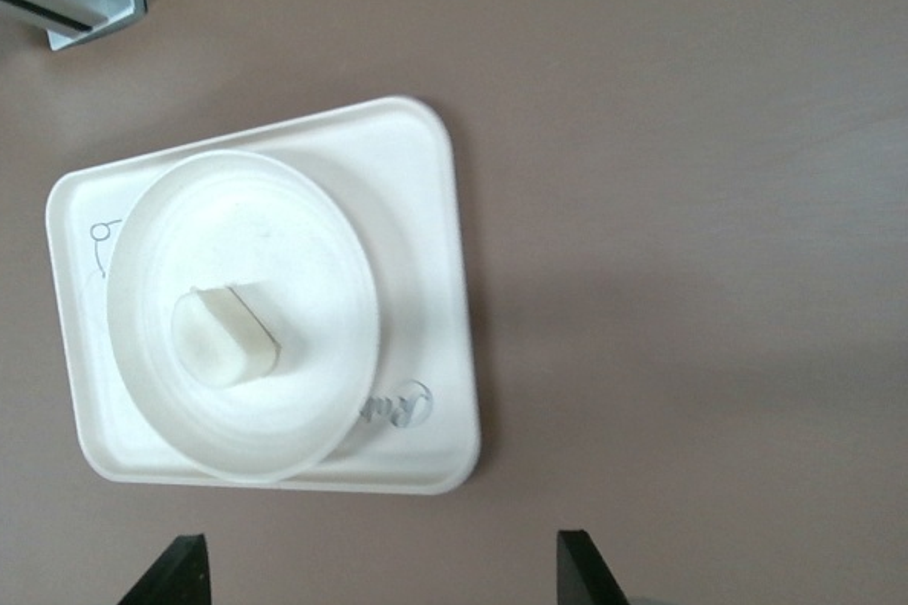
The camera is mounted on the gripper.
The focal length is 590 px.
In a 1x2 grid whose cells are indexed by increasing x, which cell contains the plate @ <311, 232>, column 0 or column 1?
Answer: column 0
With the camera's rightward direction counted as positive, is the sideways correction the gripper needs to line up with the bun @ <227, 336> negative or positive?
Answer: negative
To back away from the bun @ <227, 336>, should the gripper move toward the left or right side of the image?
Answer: right
